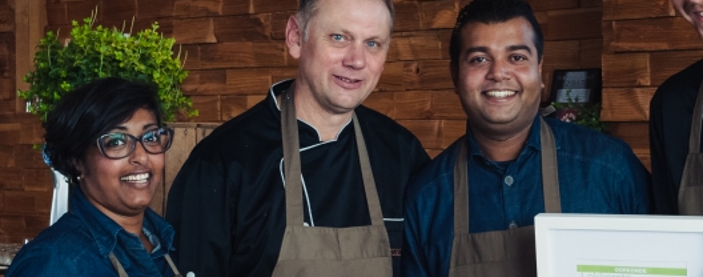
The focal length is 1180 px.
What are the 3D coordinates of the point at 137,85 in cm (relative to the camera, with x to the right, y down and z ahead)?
(-43, -11, 245)

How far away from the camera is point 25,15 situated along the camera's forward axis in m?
7.37

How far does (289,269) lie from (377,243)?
209 mm

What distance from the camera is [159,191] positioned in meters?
3.78

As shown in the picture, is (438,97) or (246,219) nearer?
(246,219)

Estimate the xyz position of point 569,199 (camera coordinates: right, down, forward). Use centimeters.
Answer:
(47, 13, 249)

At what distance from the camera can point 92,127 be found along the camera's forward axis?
238 centimetres

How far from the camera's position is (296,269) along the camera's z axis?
2511mm

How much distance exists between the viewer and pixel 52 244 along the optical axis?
90.2 inches

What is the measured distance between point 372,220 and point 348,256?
123mm

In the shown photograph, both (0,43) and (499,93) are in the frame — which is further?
(0,43)

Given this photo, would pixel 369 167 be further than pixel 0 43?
No

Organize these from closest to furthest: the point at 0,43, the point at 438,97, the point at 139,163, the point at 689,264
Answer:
1. the point at 689,264
2. the point at 139,163
3. the point at 438,97
4. the point at 0,43

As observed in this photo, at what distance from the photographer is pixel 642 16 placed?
4685 mm

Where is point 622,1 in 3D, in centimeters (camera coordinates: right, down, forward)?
(111, -56, 475)

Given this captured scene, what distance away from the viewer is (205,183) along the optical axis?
2.60 m

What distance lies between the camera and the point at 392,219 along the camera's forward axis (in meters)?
2.67

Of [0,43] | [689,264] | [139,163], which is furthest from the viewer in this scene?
[0,43]

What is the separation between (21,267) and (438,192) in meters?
0.88

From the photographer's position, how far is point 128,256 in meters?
2.38

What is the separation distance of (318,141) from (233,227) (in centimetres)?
27

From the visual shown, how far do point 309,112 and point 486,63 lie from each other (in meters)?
0.44

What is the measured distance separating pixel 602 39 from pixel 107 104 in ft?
9.80
